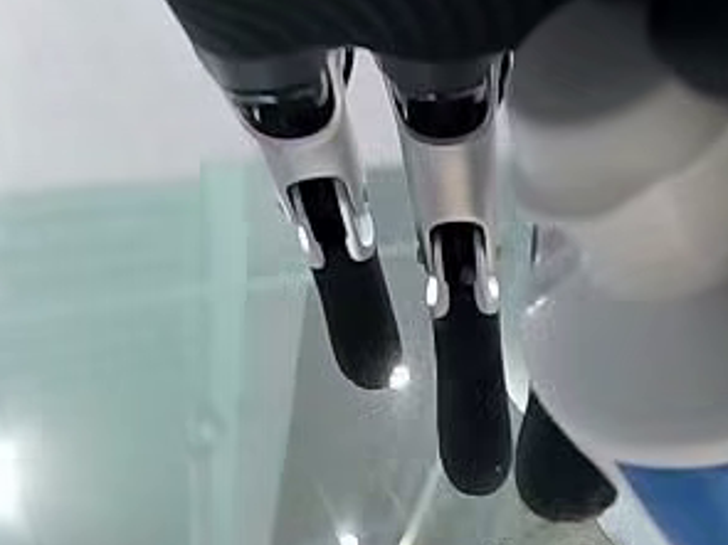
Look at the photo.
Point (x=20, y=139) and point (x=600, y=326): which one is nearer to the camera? Of point (x=20, y=139) and point (x=600, y=326), nearest the camera position is point (x=600, y=326).
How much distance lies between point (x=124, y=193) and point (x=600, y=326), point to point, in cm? The real-world distance between point (x=124, y=193) and point (x=600, y=326) is approximately 71.8 centimetres.
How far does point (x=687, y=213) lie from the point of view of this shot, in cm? Point (x=687, y=213) is at a depth of 6.3 centimetres.
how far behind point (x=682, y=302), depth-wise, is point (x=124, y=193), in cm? In this image, point (x=124, y=193) is behind point (x=682, y=302) by roughly 68.4 centimetres.
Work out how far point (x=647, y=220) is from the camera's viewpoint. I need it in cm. Point (x=647, y=220) has a depth from the camera of 6.5 centimetres.
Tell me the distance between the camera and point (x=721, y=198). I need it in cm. Judging by eye, point (x=721, y=198) is 6.3 centimetres from the camera.
